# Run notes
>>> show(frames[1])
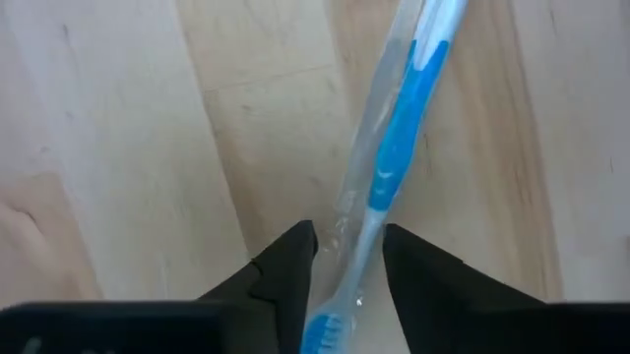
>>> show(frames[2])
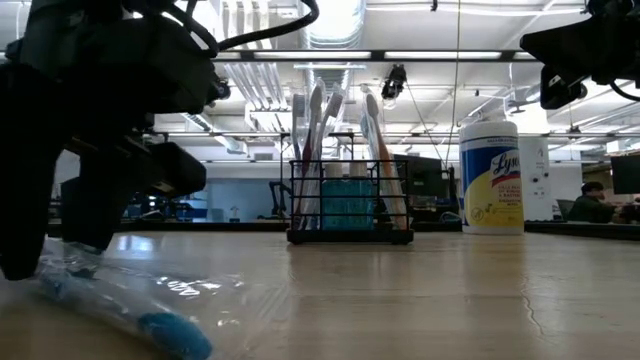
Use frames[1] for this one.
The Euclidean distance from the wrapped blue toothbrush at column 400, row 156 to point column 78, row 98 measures 4 in.
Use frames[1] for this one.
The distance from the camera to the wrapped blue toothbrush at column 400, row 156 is 5 in.
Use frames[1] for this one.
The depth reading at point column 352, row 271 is 5 in.
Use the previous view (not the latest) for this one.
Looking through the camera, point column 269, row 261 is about 3 in away.
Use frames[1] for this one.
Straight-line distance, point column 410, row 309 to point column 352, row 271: 2 in.
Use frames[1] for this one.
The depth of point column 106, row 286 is 4 in.
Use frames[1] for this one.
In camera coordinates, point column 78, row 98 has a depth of 4 in.
